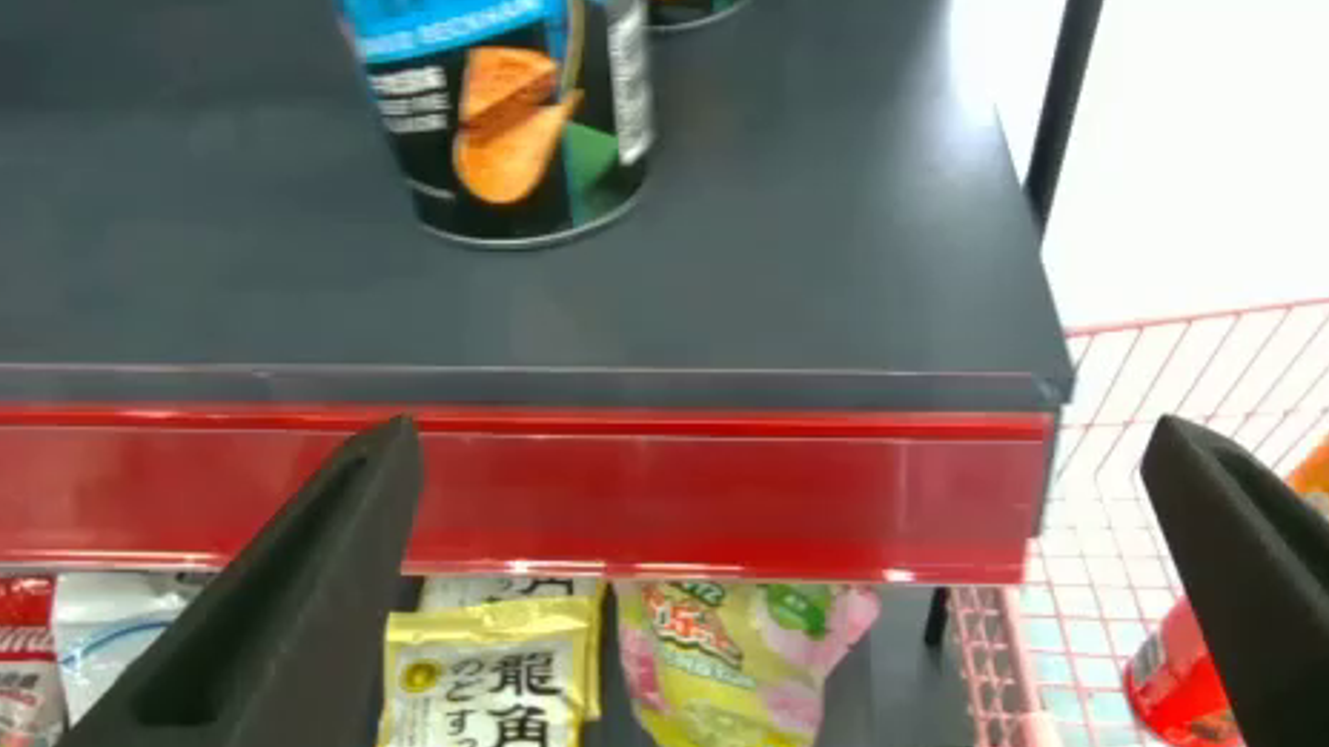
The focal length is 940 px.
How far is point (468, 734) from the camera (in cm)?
54.7
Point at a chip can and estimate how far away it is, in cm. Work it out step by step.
Location: (496, 47)
Edge pixels: (376, 105), (651, 105)
Apparent size = 651 - 376 = 275 px
True size ≈ 5.9 cm
Depth = focal length * true size / apparent size = 940 * 5.9 / 275 = 20.2 cm
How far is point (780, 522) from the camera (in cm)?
18.9
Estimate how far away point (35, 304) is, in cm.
20.7
